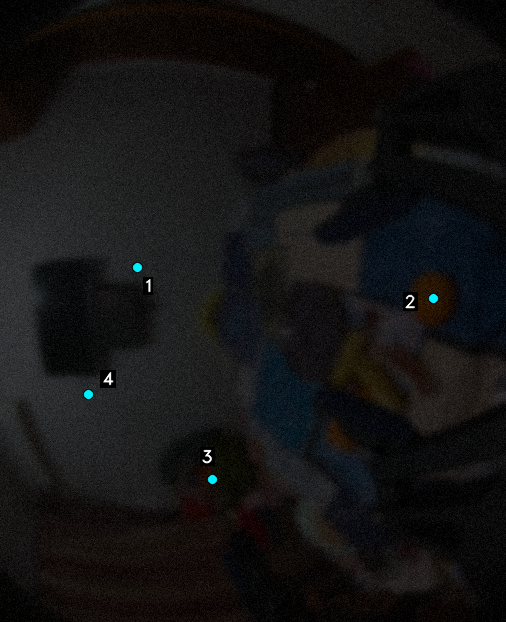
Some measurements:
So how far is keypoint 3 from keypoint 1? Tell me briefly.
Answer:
Best guess: 1.47 m.
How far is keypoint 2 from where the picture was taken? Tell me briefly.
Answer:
0.21 m.
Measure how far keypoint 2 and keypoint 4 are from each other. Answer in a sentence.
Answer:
The distance is about 1.84 m.
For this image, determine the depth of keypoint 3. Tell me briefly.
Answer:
1.35 m, roughly.
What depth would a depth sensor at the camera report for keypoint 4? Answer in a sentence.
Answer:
Its depth is about 1.31 m.
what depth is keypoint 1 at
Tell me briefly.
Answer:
Depth: 1.33 m.
